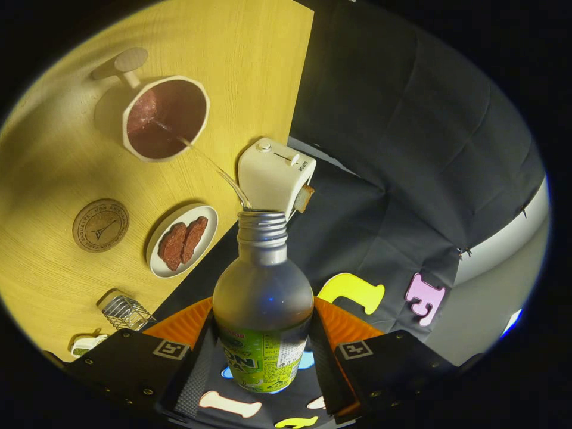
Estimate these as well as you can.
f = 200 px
Give me the depth of the spot at pixel column 399, row 325.
0.720 metres

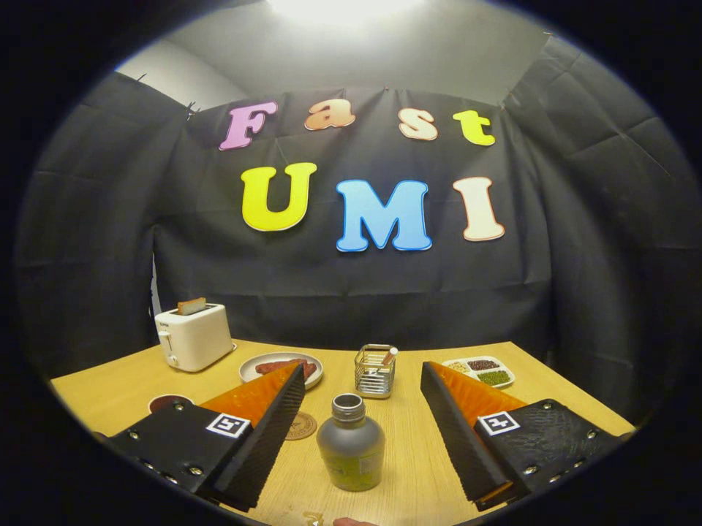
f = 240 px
Give me the depth of the spot at pixel column 436, row 196.
0.837 metres

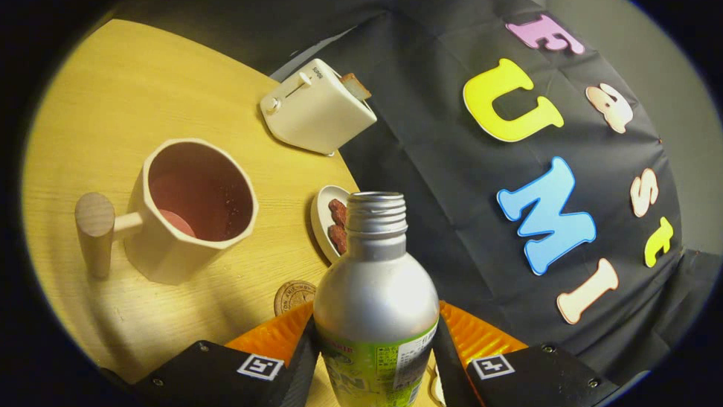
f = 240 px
Give me the depth of the spot at pixel column 358, row 157.
0.788 metres

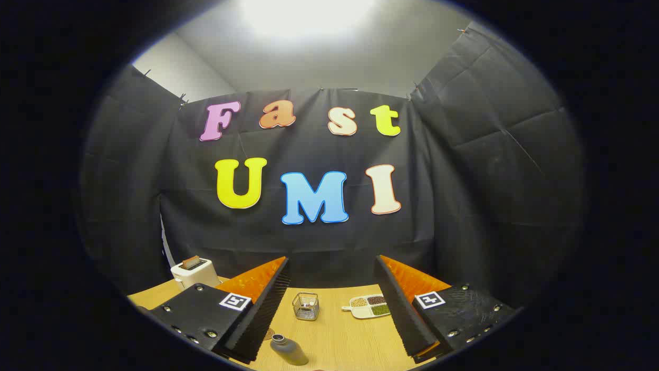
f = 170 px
Give me the depth of the spot at pixel column 209, row 242.
0.789 metres

